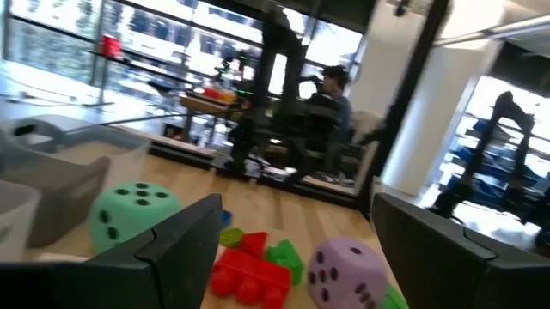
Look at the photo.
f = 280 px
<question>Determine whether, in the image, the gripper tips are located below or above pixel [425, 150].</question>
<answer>below</answer>
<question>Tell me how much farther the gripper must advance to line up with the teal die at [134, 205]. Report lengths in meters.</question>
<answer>0.189</answer>
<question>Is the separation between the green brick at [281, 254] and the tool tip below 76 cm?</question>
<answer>yes</answer>
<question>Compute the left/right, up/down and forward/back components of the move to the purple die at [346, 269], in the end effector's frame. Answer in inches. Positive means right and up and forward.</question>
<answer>3.0, -7.6, 7.0</answer>
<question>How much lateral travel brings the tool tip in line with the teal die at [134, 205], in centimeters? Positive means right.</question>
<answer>-17.8</answer>
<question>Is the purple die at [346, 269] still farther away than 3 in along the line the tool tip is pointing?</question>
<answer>yes</answer>
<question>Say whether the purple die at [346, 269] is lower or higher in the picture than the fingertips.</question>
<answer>lower</answer>
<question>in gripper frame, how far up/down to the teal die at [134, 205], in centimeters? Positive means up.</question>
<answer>-10.9</answer>
